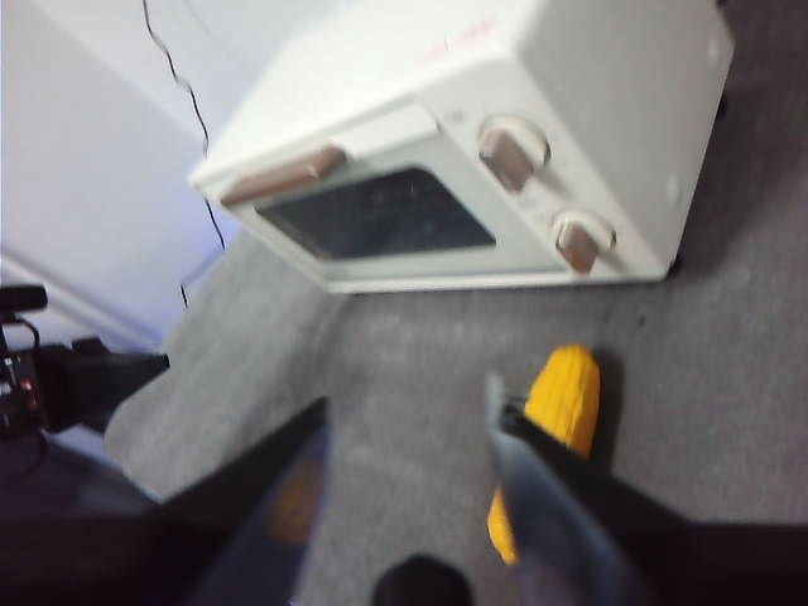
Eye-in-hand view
forward gap from the fingertips along the gripper's axis to the cream-white boxy toaster oven:
8.4 in
Wrist image vertical direction from the gripper's centerline for the cream-white boxy toaster oven:
Up
